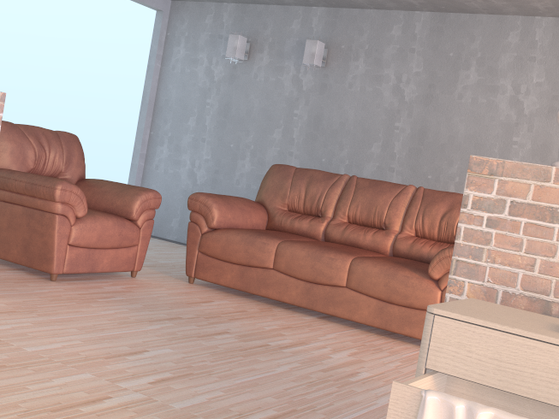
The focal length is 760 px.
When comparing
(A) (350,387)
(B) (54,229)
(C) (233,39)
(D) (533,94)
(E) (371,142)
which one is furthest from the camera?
(C) (233,39)

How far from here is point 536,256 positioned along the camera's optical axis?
7.52 feet

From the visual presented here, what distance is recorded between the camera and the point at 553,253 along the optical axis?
226 centimetres

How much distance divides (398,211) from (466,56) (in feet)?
5.59

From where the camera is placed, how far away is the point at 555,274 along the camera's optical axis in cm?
226

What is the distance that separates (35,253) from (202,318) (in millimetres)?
1189

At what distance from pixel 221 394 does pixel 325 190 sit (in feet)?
9.61

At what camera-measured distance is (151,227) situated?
5375 mm

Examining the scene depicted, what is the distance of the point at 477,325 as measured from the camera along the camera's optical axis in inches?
76.0

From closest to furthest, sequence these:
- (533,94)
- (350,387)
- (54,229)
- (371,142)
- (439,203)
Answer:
(350,387) → (54,229) → (439,203) → (533,94) → (371,142)

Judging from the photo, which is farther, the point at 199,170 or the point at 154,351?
the point at 199,170

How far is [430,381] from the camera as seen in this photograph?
1.99 metres

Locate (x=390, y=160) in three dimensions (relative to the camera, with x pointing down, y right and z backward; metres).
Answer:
(-0.43, 0.97, -6.56)

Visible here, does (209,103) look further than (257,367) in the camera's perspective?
Yes

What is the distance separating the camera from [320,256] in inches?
192

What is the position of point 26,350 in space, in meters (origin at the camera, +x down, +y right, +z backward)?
(0.58, -1.03, -3.20)

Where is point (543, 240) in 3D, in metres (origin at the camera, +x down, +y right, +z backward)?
(0.10, 0.81, -2.28)

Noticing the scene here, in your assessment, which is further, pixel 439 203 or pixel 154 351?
pixel 439 203

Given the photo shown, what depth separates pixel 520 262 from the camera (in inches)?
91.1

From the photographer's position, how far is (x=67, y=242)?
4756 millimetres

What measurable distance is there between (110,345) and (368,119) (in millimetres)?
3845

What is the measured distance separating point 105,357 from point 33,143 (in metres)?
2.44

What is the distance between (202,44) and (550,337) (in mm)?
6420
